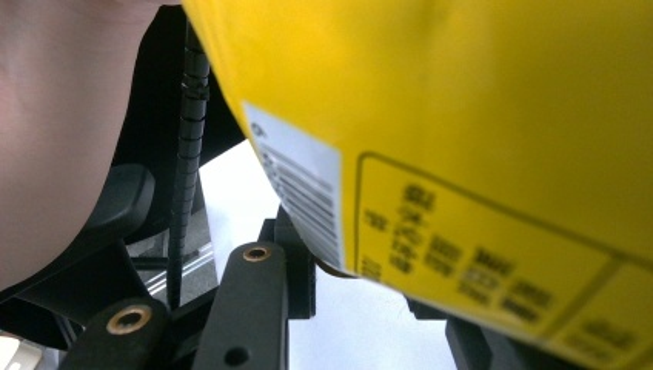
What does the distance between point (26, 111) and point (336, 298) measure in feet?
0.635

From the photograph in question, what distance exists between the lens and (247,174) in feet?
1.198

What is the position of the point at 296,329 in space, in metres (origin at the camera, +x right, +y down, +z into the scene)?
(-0.020, 0.096, 0.222)

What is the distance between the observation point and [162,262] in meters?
1.213

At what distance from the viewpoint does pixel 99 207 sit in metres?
0.256

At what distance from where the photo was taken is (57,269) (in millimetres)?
245

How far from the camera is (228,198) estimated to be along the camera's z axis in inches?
13.74

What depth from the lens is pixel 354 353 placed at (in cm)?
19.7

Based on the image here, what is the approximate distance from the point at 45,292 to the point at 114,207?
92mm

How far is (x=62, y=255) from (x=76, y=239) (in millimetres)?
16

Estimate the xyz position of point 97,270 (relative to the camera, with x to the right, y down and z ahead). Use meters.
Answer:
(-0.189, 0.071, 0.275)

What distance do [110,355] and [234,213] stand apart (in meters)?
0.276

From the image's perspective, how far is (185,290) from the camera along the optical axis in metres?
1.142

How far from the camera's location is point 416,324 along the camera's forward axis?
194 mm

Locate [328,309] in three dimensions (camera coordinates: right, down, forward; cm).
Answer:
(0.2, 8.3, 22.3)

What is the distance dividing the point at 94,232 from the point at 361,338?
7.97 inches

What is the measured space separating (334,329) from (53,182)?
181 millimetres

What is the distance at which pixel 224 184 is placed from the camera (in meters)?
0.369
